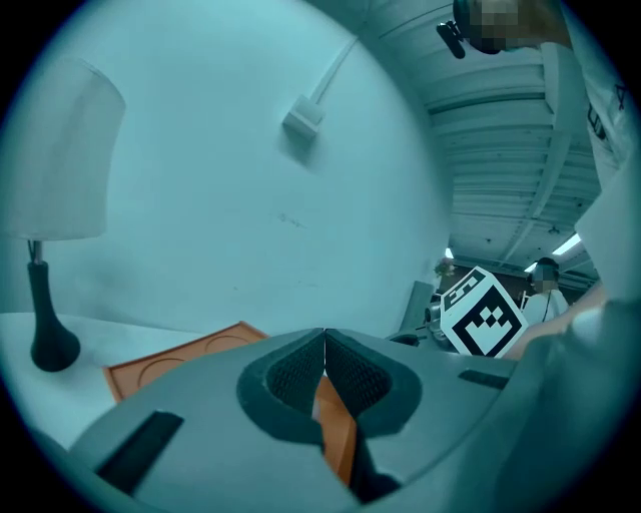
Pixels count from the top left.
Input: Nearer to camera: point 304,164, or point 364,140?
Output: point 304,164
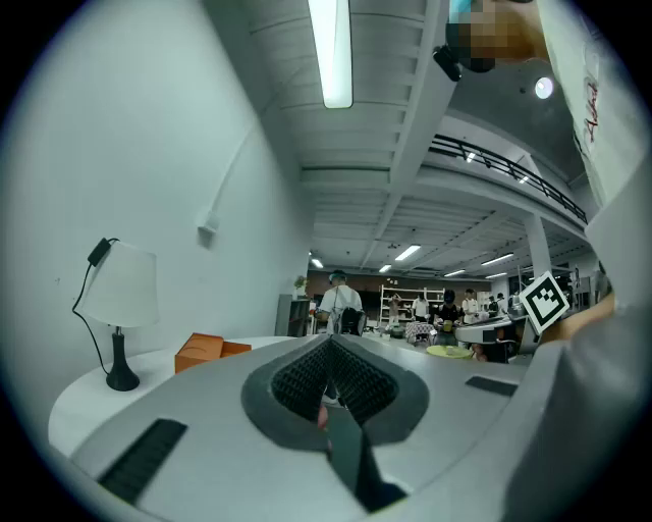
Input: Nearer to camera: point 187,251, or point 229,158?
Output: point 187,251
